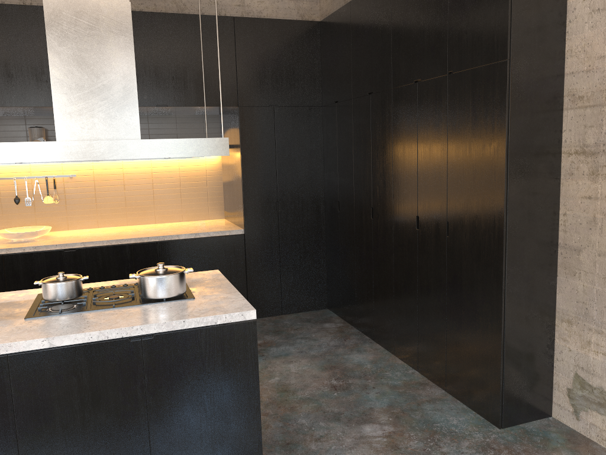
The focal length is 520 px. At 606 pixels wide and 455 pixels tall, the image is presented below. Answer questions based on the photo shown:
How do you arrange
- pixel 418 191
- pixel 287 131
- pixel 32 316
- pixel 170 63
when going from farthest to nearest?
pixel 287 131, pixel 170 63, pixel 418 191, pixel 32 316

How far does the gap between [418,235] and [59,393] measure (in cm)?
258

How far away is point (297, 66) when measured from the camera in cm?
532

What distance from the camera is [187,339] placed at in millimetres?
2472

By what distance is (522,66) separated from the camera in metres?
2.92

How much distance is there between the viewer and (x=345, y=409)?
11.5ft

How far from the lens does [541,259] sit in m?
3.14

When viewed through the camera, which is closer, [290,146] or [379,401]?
[379,401]

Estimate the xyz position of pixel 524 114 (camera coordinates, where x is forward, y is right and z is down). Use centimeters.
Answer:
(297, 125, -64)

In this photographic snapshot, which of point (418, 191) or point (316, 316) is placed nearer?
point (418, 191)

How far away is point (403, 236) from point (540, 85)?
1.53 metres

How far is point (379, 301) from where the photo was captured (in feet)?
15.0

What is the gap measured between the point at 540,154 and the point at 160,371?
7.82 ft

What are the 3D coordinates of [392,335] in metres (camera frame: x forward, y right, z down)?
(4.39, 0.75, 0.90)

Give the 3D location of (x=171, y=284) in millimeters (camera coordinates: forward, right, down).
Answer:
(2760, -692, 300)

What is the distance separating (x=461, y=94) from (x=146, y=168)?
3.81 m

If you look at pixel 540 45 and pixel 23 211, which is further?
pixel 23 211

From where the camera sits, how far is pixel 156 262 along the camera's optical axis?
5080 millimetres

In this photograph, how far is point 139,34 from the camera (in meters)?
4.78

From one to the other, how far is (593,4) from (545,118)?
625 millimetres

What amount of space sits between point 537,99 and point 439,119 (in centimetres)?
69

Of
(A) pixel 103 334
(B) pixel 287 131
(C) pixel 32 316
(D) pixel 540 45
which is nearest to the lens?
(A) pixel 103 334

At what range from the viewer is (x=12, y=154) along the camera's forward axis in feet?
7.63
